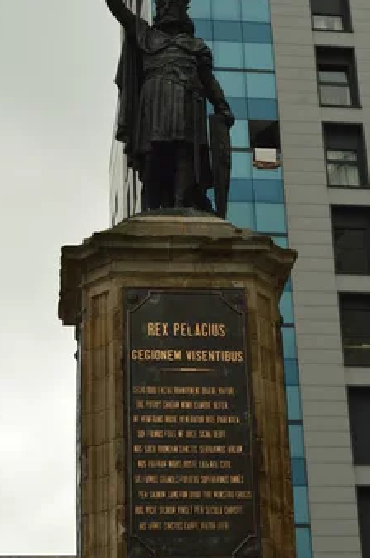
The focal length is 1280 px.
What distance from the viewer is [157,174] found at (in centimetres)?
1775

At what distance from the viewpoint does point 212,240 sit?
51.9 ft

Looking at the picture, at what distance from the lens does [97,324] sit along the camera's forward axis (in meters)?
15.6

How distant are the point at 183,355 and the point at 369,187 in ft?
120

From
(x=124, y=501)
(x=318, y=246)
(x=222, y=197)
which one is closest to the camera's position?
(x=124, y=501)

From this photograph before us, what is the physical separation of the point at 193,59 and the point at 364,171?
112ft

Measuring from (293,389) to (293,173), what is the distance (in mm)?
9068

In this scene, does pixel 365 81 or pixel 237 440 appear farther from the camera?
pixel 365 81

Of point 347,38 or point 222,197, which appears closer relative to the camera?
point 222,197

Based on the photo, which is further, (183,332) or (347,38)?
(347,38)

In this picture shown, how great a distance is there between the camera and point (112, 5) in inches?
684

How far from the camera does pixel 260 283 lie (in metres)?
16.0

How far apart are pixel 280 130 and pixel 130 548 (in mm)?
38673

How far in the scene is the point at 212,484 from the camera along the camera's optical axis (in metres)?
14.6

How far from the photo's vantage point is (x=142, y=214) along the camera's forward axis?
16.8 meters

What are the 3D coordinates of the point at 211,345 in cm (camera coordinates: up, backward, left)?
(-79, -1536, -31)

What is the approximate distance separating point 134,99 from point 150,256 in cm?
307

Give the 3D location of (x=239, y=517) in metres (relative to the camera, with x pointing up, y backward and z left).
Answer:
(-2.67, -14.49, -0.61)

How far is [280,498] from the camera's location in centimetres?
1505

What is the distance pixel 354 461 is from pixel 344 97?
15.7 m

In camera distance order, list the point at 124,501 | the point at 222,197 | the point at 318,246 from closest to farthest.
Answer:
the point at 124,501
the point at 222,197
the point at 318,246

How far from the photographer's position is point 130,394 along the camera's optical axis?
49.0ft

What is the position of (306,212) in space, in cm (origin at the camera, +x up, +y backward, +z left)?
(260, -5003, -475)
